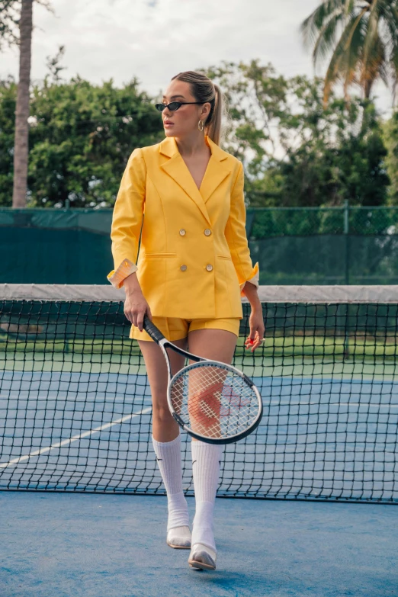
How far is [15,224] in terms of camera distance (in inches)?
426

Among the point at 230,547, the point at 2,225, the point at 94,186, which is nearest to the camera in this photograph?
the point at 230,547

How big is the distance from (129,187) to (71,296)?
140 cm

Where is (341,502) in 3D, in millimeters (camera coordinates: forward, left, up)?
(3979, -742, -1062)

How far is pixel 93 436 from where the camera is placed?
5.80 meters

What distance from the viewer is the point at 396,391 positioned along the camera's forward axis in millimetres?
8656

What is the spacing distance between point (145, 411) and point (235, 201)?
471 cm

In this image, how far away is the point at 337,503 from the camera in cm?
397

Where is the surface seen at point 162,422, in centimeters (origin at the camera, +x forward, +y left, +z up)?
(313, 15, -51)

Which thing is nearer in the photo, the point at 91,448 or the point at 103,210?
the point at 91,448

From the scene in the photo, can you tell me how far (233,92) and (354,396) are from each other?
22859 mm

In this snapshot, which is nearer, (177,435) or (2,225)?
(177,435)

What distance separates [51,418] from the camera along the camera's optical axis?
6.07 m

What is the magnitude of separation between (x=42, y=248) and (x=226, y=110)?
801cm

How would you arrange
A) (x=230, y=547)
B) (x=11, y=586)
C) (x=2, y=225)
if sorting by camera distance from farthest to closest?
(x=2, y=225) > (x=230, y=547) > (x=11, y=586)

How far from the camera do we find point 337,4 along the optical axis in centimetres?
2512

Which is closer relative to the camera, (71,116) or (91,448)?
(91,448)

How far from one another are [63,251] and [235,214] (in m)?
8.06

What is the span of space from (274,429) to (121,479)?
212 centimetres

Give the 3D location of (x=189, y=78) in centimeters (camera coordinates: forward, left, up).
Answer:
(297, 4, 85)

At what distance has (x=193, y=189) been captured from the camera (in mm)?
2957

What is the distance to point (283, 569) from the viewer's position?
9.74 ft

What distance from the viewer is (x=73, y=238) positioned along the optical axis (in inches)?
433
